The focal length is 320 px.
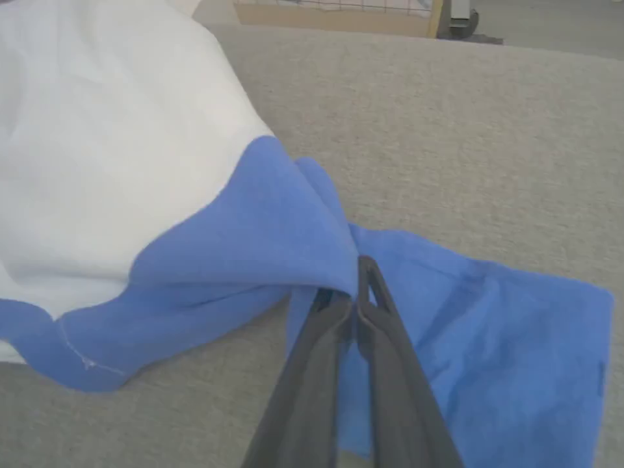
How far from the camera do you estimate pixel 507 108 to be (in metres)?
0.197

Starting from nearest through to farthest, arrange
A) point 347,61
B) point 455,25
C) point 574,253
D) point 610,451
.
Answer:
point 610,451 < point 574,253 < point 347,61 < point 455,25

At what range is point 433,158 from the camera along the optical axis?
0.610ft

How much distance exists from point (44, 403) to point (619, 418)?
0.268 metres

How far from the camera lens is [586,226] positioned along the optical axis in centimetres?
15.9

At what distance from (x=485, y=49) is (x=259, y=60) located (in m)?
0.169

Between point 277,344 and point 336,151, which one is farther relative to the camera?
point 336,151

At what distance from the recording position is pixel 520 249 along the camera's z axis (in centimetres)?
15.8

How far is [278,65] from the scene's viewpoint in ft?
0.776

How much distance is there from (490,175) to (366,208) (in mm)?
76

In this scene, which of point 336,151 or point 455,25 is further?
point 455,25

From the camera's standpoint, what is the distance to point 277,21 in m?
0.763

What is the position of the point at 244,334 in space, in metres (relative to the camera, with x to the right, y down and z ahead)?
(-0.032, 0.049, 0.158)

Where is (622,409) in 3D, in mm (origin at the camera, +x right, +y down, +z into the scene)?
(139, 80, 127)

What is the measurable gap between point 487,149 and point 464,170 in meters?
0.023

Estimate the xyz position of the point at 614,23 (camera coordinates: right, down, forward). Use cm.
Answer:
(72.8, -51.0, 67.5)

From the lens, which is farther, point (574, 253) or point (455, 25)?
point (455, 25)

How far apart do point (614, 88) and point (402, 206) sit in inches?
7.22

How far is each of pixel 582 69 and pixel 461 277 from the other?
0.198 metres

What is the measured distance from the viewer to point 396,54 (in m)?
0.231

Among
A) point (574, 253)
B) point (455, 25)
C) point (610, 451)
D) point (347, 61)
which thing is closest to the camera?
point (610, 451)

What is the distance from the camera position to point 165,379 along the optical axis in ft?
0.512

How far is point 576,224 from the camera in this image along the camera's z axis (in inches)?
6.30
